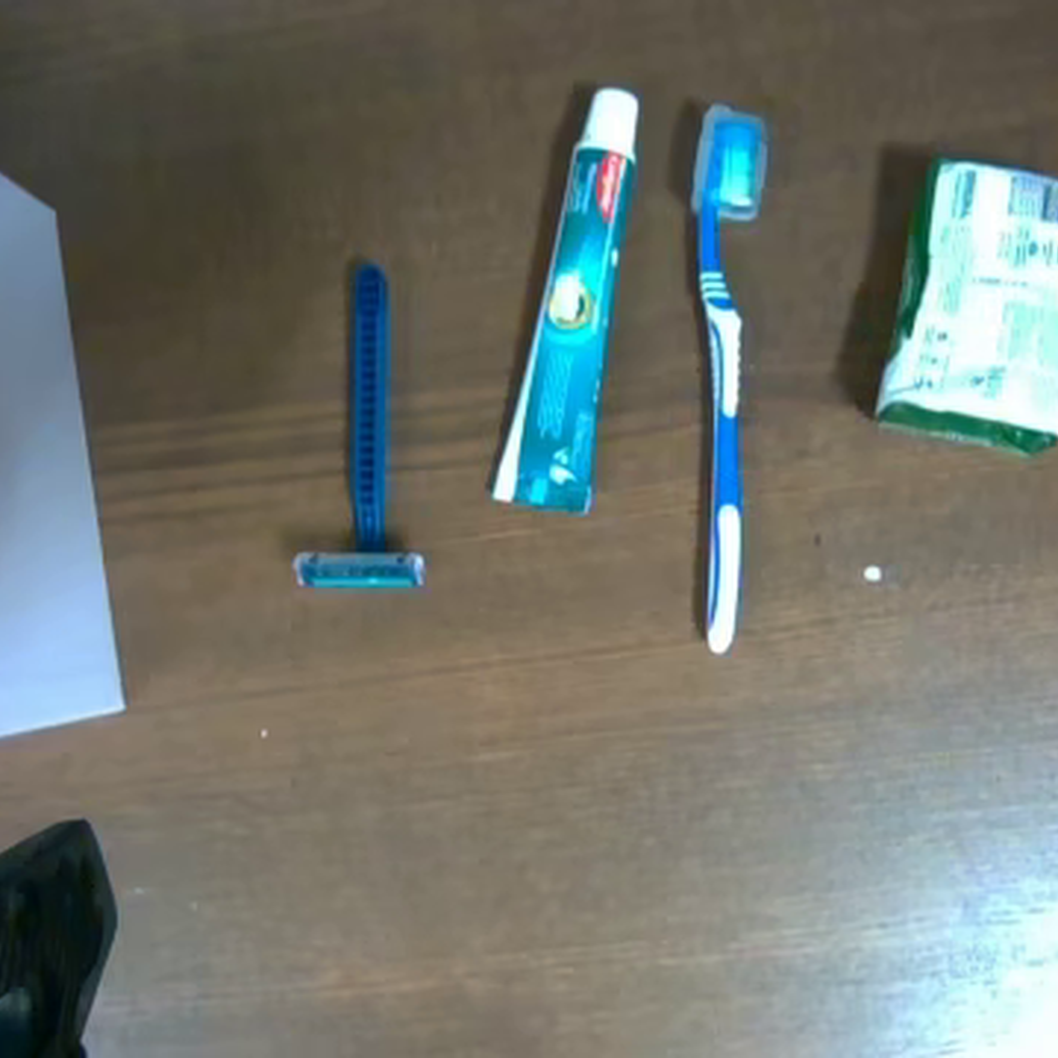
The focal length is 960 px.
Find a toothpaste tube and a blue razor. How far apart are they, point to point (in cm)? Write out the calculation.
Toothpaste tube: at (545, 471), depth: about 33.1 cm
Blue razor: at (380, 568), depth: about 32.7 cm
Offset across the image: about 6.5 cm
Depth offset = 33.1 - 32.7 = 0.4 cm
Distance = sqrt(offset across the image^2 + depth offset^2) = sqrt(6.5^2 + 0.4^2) = 6.5 cm
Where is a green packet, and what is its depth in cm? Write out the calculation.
Location: (974, 386)
Edges: (966, 438), (1019, 170)
Apparent size = sqrt((1019 - 966)^2 + (438 - 170)^2) = 273 px
True size: about 8.9 cm
Distance = focal length * true size / apparent size = 960 * 8.9 / 273 = 31.3 cm
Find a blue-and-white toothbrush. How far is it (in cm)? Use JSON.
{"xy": [733, 145], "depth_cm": 33.2}
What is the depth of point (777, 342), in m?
0.340
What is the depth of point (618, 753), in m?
0.331
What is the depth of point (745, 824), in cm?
32.7
